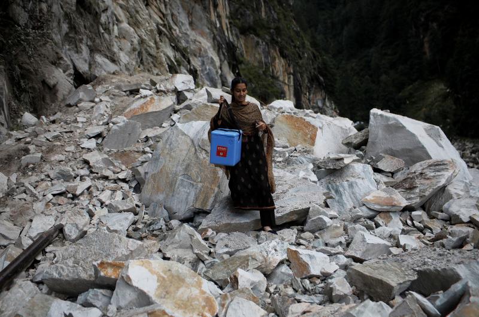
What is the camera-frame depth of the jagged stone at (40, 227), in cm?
375.8
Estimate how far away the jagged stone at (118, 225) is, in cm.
384.4
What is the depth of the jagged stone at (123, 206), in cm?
412.1
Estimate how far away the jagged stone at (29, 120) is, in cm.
648.8
